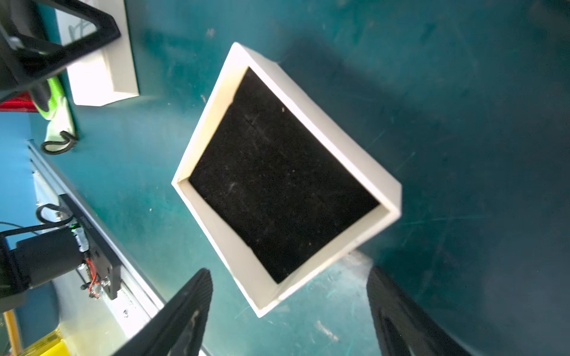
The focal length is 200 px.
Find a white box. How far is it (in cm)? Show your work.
Pixel: (276, 80)
Endpoints: (213, 88), (336, 261)
Size in the image = √((336 - 213)² + (261 - 88)²) = 212 px
Real size ≈ 9.6 cm
Distance from the camera = focal length · real size / size in the image = 200 · 9.6 / 212 = 9.1 cm
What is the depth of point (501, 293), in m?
0.077
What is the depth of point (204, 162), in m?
0.131
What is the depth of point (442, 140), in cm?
7.8
